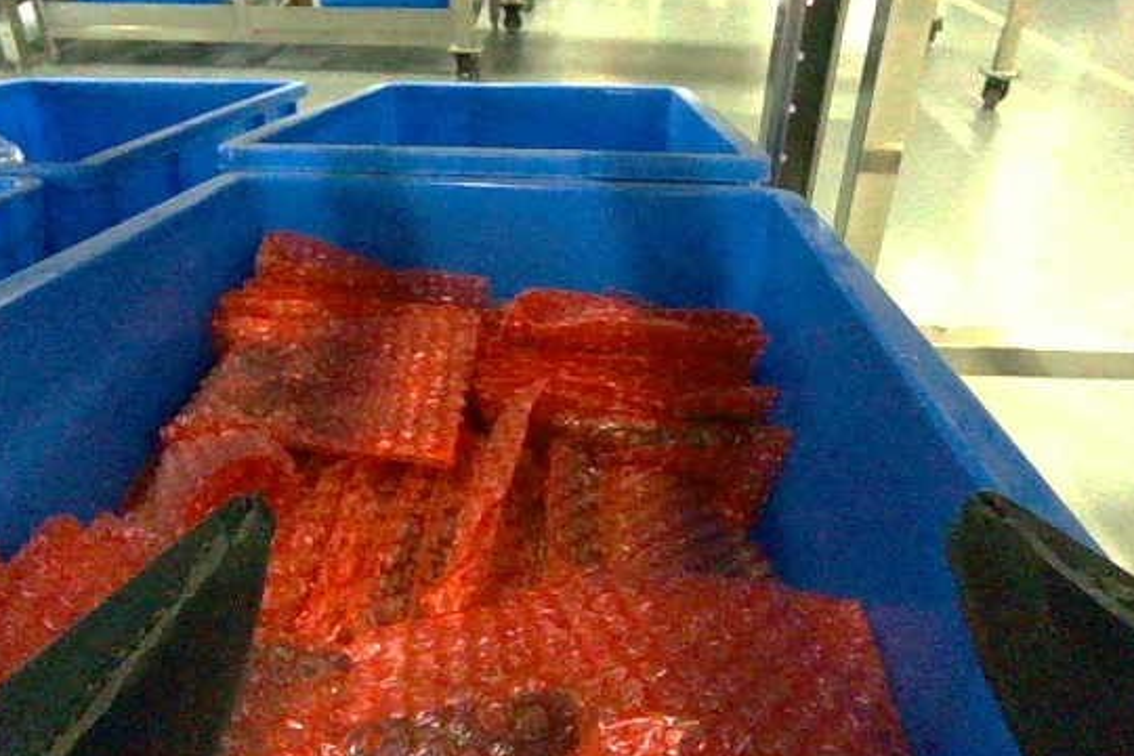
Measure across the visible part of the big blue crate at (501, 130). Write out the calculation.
True size ~ 35.0 cm
Opposite edges: (268, 126), (744, 136)
Size in pixels = sqrt((744 - 268)**2 + (136 - 126)**2) = 476 px
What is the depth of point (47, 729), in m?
0.06
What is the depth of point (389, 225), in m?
0.52
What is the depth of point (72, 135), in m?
0.99
